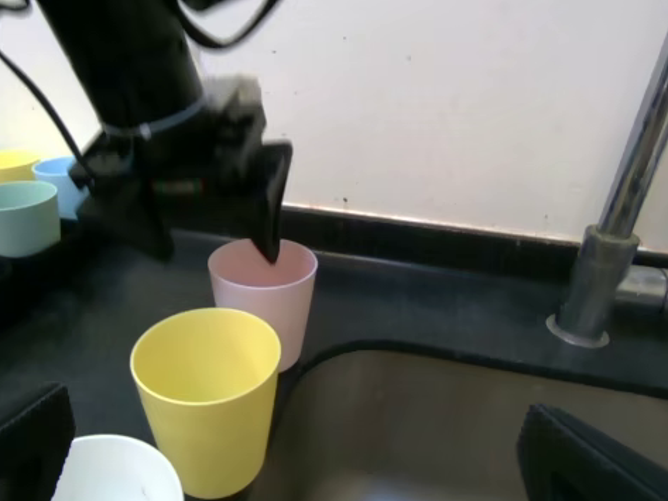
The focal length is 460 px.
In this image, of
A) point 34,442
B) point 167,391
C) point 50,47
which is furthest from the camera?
point 50,47

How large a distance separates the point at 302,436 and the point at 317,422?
15mm

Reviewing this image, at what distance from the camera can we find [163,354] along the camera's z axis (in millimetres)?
246

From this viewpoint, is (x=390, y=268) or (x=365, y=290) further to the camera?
(x=390, y=268)

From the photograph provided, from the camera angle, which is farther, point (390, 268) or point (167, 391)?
point (390, 268)

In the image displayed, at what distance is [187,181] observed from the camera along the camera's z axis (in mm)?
232

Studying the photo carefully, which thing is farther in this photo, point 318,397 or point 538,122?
point 538,122

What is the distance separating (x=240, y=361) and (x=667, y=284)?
328mm

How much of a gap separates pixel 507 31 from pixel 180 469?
1.391 feet

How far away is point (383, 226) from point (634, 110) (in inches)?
9.54

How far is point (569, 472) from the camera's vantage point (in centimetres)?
8.4

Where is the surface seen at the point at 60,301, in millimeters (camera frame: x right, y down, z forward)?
(-251, 47, 402)

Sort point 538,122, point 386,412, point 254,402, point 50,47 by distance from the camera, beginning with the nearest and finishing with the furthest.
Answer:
1. point 254,402
2. point 386,412
3. point 538,122
4. point 50,47

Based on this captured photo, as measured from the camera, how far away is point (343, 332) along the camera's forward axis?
15.40 inches

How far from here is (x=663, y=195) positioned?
1.517ft

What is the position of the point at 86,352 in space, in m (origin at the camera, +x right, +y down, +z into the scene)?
(-0.194, 0.080, 0.346)

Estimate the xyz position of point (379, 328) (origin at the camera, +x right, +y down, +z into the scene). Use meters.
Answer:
(0.038, 0.066, 0.398)

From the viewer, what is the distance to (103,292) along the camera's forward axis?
421 mm

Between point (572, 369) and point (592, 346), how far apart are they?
1.57 inches

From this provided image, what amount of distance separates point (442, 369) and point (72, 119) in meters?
0.486

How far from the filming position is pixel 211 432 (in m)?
0.217

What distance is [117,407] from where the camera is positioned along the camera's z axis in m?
0.300

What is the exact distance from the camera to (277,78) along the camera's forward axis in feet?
1.514
